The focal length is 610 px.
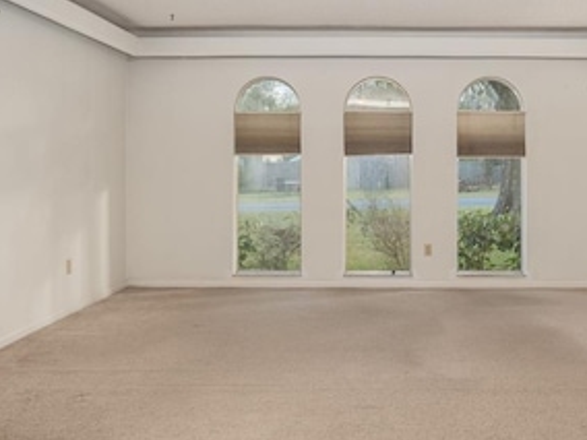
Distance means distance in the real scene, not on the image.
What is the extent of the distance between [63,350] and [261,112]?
329 centimetres

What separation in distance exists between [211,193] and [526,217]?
11.5 ft

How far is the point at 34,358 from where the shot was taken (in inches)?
181

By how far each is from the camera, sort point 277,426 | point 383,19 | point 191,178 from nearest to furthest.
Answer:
point 277,426 → point 383,19 → point 191,178

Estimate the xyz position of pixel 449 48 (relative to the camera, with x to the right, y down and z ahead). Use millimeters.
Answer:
(1695, -1858, 6322)

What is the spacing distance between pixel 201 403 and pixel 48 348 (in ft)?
5.87

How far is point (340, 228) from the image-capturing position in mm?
6816

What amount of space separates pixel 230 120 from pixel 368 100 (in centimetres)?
156

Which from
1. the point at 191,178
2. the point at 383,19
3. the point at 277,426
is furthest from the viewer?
the point at 191,178

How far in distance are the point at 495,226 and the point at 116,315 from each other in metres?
4.04

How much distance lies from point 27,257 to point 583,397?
13.9 ft

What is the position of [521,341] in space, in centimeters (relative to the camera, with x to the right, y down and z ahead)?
(174, 92, 452)

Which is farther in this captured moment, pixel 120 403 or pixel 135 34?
pixel 135 34

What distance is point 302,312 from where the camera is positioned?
5703 mm

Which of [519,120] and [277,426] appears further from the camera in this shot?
[519,120]

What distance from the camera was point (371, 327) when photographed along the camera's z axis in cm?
514

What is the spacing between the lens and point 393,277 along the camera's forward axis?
6868mm

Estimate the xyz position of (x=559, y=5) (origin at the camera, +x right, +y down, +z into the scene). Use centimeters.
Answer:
(243, -196, 518)

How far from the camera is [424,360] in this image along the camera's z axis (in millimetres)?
4184

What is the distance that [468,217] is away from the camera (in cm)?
677

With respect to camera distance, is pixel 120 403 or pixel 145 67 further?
pixel 145 67

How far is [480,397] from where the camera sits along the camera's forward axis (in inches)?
136

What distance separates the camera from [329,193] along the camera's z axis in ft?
22.3
